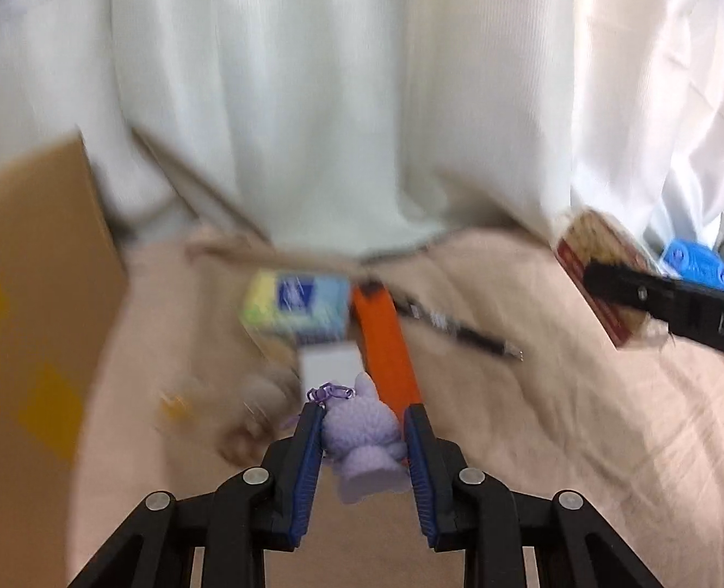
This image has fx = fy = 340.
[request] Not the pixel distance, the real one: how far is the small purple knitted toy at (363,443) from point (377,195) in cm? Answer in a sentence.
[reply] The direct distance between the small purple knitted toy at (363,443) and point (377,195) works out to 28.3 centimetres.
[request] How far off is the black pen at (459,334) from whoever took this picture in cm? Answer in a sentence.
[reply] By my estimate, the black pen at (459,334) is 23.9 centimetres from the camera.
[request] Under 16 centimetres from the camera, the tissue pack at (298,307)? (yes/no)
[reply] no
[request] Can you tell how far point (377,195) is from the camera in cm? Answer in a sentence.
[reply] The distance between the lens and point (377,195) is 34.0 centimetres.
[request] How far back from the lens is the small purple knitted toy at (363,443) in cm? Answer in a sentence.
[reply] From the lens, the small purple knitted toy at (363,443) is about 10.1 centimetres away.
